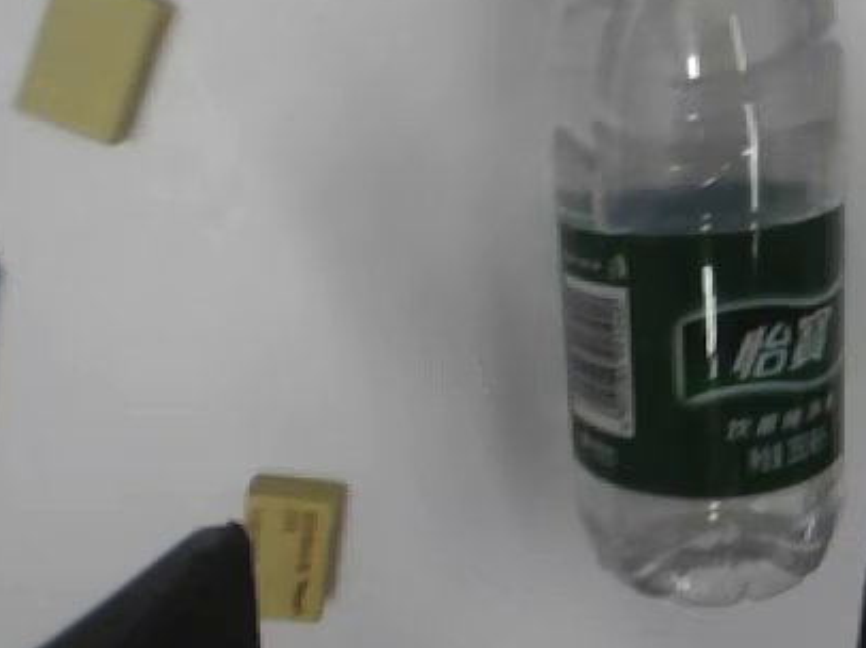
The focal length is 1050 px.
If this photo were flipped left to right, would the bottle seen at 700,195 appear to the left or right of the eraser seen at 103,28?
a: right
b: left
b: left
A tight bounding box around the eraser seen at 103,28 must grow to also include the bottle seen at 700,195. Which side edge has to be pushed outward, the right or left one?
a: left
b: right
b: right
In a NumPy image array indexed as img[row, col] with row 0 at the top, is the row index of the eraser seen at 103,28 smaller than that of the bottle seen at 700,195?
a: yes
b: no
a: yes
